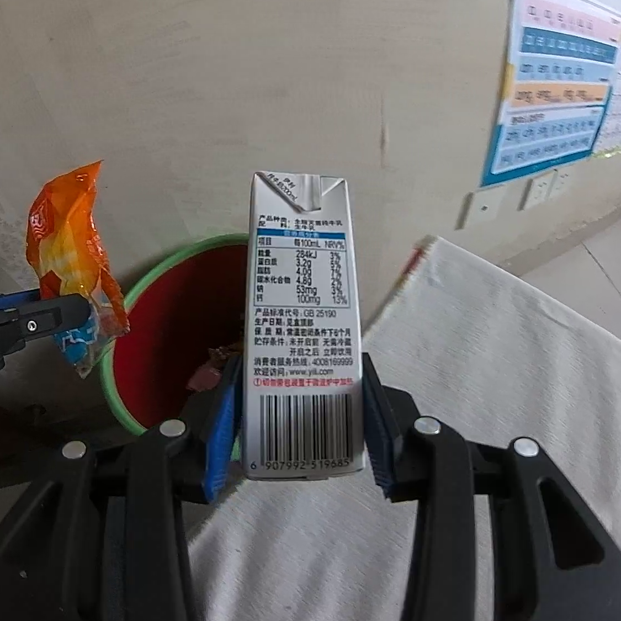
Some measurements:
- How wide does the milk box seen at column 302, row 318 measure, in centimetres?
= 3.7
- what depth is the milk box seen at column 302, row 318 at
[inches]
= 4.3
